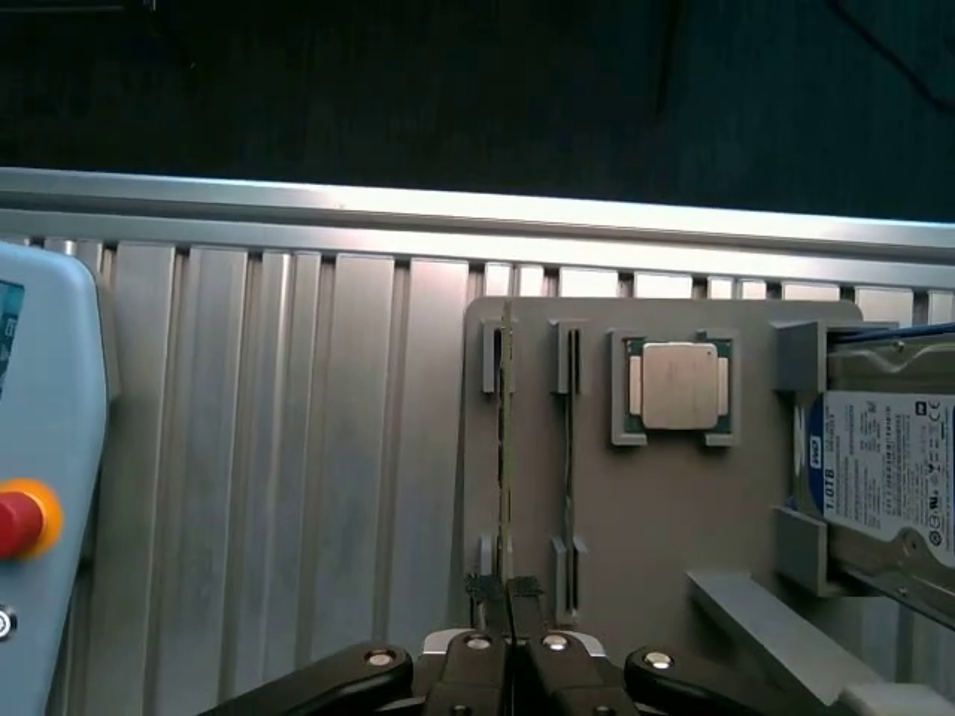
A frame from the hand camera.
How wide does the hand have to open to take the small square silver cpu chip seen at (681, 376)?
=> 42 mm.
